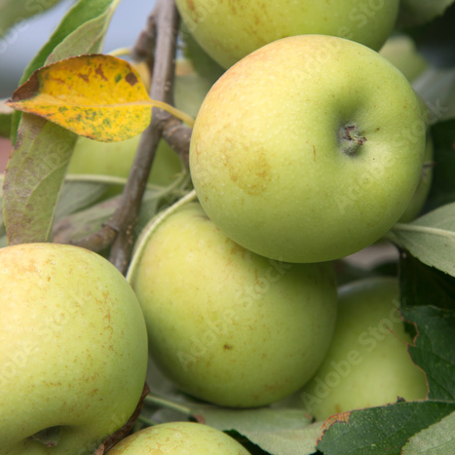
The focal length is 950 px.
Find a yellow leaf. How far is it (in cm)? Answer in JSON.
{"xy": [89, 97], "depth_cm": 28.6}
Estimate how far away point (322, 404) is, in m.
0.314
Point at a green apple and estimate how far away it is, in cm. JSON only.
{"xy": [31, 360], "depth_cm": 25.1}
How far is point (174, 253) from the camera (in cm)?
29.5
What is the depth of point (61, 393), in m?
0.254
